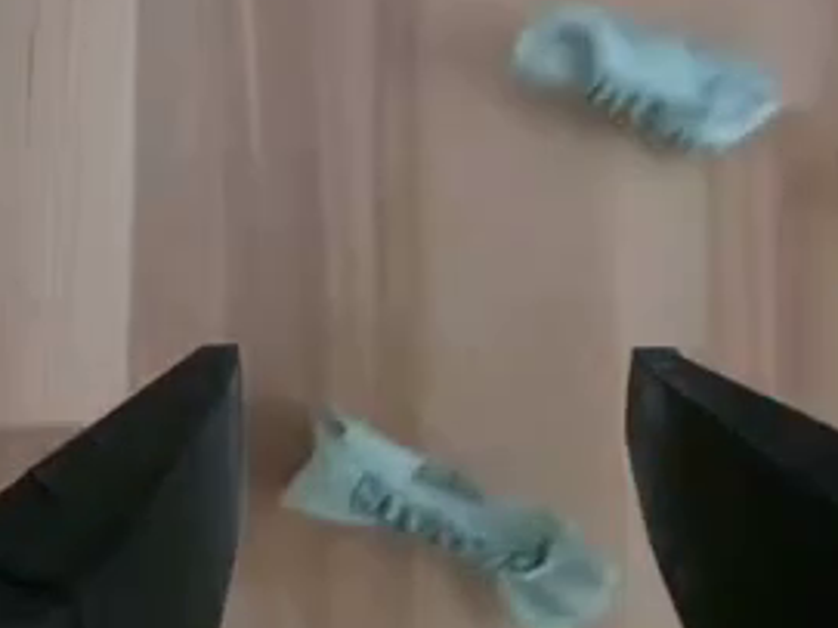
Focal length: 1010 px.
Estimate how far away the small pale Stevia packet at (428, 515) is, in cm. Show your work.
True size ≈ 5.6 cm
Endpoints: (315, 452), (602, 611)
Size in the image = √((602 - 315)² + (611 - 452)²) = 328 px
Depth = focal length × true size / size in the image = 1010 × 5.6 / 328 = 17.2 cm
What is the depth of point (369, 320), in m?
0.180
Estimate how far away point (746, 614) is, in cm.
8.0
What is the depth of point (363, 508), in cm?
17.1
